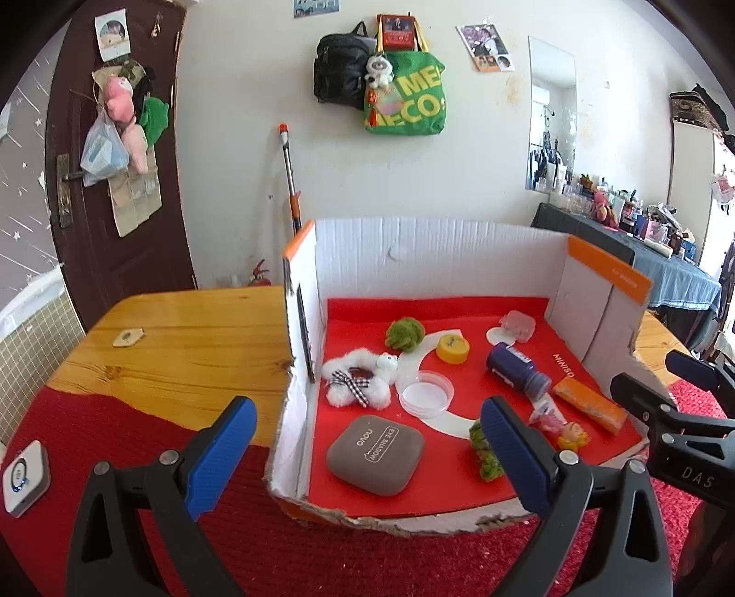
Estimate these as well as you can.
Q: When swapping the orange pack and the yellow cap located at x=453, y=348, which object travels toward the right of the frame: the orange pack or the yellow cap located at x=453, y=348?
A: the yellow cap
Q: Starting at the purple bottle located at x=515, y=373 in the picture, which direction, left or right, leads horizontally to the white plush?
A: left
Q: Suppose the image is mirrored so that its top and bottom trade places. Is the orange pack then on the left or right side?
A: right
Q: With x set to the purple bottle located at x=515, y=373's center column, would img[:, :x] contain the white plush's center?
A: yes
